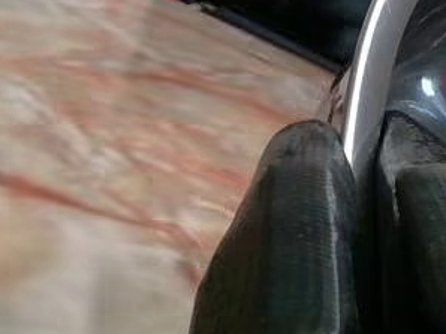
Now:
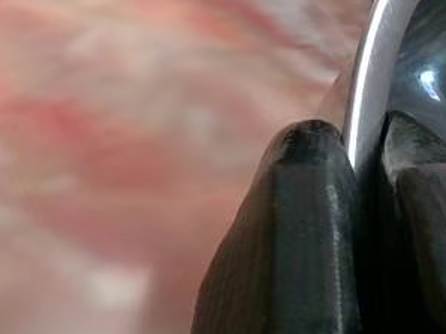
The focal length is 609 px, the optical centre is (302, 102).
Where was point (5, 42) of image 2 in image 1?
[178, 147]
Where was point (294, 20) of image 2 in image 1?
hidden
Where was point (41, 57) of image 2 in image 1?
[197, 153]
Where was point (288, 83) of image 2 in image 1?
hidden
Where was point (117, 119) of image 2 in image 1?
[241, 180]
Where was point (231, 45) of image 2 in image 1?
hidden
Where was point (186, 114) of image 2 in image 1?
hidden
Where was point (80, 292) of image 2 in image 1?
hidden
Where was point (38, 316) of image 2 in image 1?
hidden
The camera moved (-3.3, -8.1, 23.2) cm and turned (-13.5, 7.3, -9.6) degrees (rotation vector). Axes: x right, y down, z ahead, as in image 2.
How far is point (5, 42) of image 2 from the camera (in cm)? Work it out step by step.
Match in image 1: (178, 147)
Lens distortion: small
Without the rotation = (178, 147) rotated by (13.5, -7.3, 9.6) degrees = (98, -27)
Shift in x = 98 − 5 = 93 px
Pixels from centre = 98 − 302 = -204 px
Depth = (focal length × move right − pixels from centre × move ahead) ÷ shift = (609 × (-3.3) − (-204) × 23.2) ÷ 93 = (-2009.7 − (-4732.8)) ÷ 93 = 2723.1 ÷ 93 = 29.3 cm
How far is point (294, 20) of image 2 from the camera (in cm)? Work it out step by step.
Match in image 1: hidden, so can't triangulate
Depth ≈ 61.2 cm
